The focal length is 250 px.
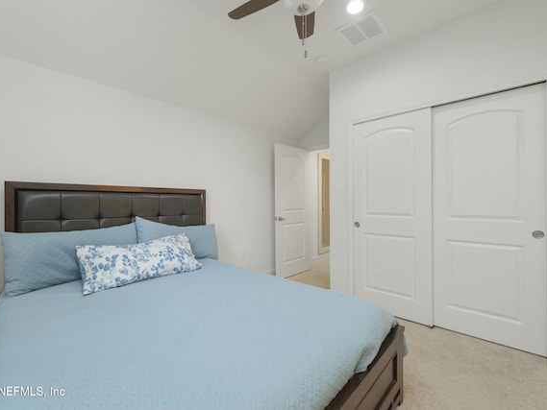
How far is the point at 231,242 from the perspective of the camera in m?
3.26

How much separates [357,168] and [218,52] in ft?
5.92

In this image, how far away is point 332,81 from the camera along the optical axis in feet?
9.50

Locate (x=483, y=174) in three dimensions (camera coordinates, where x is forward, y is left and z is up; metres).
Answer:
(2.08, -1.69, 0.25)

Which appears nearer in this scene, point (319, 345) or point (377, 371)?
point (319, 345)

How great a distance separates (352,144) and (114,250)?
2.42 m

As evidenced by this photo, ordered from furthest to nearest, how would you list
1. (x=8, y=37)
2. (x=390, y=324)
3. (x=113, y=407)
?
(x=8, y=37) → (x=390, y=324) → (x=113, y=407)

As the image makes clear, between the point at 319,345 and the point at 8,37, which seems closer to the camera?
the point at 319,345

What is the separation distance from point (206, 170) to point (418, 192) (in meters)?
2.26

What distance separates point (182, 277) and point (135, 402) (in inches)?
44.4

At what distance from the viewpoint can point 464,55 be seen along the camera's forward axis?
213 centimetres

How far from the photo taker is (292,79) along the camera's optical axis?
302 centimetres

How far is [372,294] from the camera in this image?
2.67 meters

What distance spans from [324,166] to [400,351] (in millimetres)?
4131

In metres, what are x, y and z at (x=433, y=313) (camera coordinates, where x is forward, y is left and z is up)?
(2.33, -1.45, -0.99)

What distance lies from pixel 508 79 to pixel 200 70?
2.57 meters

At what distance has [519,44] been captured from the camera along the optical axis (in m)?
1.92

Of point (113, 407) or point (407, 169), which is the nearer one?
point (113, 407)

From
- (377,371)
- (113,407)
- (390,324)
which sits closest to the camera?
(113,407)

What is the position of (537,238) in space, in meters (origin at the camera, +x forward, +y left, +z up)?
(1.88, -1.91, -0.24)

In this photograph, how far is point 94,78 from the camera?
6.93ft

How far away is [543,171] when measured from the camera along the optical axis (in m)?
1.85

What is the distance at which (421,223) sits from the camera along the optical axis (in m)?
2.36
